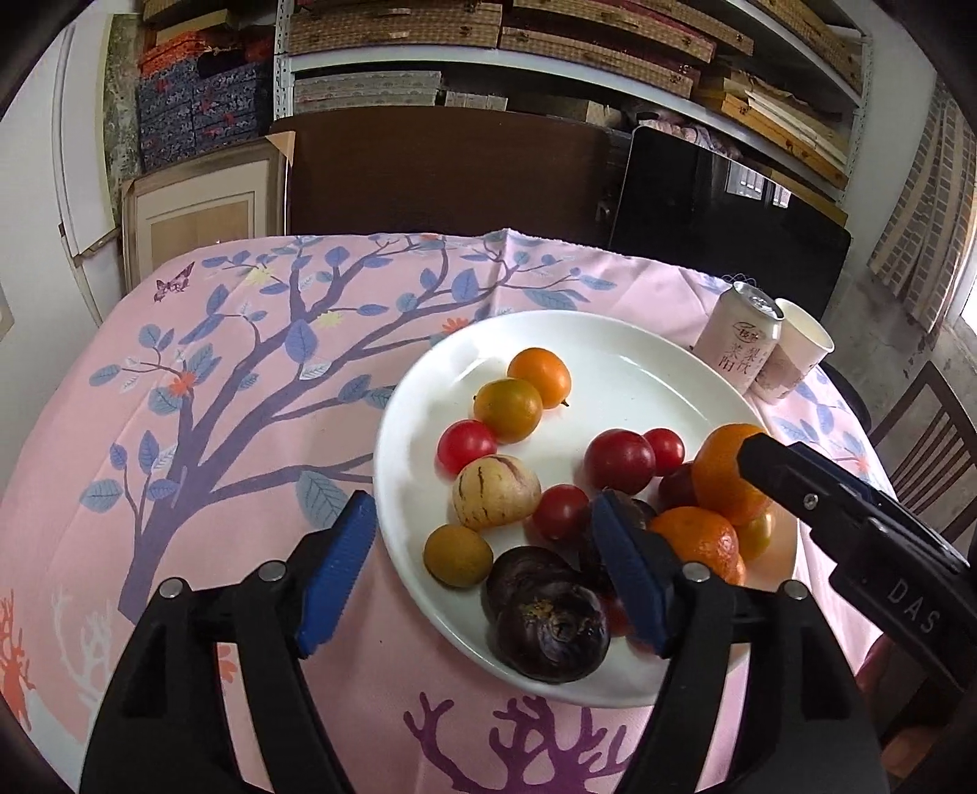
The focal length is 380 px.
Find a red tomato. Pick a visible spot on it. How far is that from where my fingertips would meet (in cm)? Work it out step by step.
Where the fingertips would meet: pixel (482, 500), depth ≈ 13.1 cm
Red tomato: pixel (466, 442), depth ≈ 18.6 cm
Ahead = object depth − fingertip depth = 18.6 − 13.1 = 5.5 cm
Right of the fingertips ≈ -0.8 cm
Down from the fingertips ≈ -1.5 cm
Straight-line distance = √(ahead² + right² + down²) = √(5.5² + (-0.8)² + (-1.5)²) = 5.8 cm
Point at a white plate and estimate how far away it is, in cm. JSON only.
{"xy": [639, 382], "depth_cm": 26.4}
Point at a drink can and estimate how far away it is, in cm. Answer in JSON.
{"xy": [740, 335], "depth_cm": 24.3}
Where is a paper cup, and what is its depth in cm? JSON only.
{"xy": [802, 340], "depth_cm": 23.0}
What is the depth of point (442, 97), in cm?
73.9
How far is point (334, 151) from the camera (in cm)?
75.0
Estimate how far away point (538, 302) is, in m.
0.334
